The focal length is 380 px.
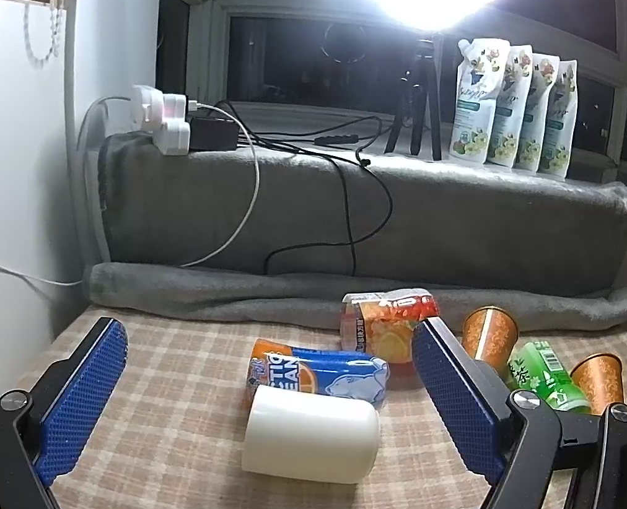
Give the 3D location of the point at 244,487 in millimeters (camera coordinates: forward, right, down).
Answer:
(260, -49, 187)

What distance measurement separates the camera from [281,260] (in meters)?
0.49

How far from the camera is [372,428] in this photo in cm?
26.2

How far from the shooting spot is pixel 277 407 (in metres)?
0.26

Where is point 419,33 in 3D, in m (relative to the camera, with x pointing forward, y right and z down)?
(0.485, 0.167, -0.323)

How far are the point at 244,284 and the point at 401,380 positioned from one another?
22.0 cm

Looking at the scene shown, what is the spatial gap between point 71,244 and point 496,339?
0.57 meters

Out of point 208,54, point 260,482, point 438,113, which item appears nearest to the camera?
point 260,482

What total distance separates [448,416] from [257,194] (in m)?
0.40

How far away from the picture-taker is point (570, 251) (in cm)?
49.5

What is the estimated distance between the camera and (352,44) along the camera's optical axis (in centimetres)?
109.1

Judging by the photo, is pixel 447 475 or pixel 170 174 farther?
pixel 170 174

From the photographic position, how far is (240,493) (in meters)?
0.26

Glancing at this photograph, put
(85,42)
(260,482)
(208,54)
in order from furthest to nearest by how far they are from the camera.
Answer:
(208,54)
(85,42)
(260,482)

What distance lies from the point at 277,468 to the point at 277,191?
0.31 meters

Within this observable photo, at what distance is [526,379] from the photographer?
349 mm

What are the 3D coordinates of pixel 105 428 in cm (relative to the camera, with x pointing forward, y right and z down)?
(28.2, -18.1, 16.3)

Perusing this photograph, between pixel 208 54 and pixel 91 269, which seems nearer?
pixel 91 269

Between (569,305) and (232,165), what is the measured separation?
1.687 ft

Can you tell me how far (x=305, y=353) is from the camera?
336 mm

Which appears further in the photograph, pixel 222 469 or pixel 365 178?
pixel 365 178

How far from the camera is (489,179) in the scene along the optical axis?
0.46m

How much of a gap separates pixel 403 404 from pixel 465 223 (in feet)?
0.80
